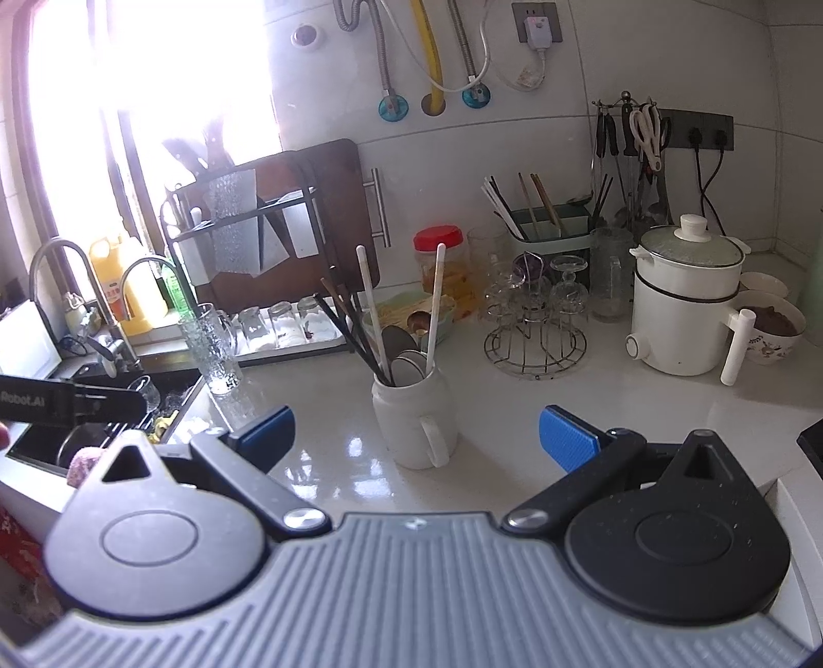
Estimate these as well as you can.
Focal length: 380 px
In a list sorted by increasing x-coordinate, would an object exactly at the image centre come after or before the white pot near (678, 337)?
before
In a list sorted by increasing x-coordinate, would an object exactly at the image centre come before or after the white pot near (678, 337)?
before
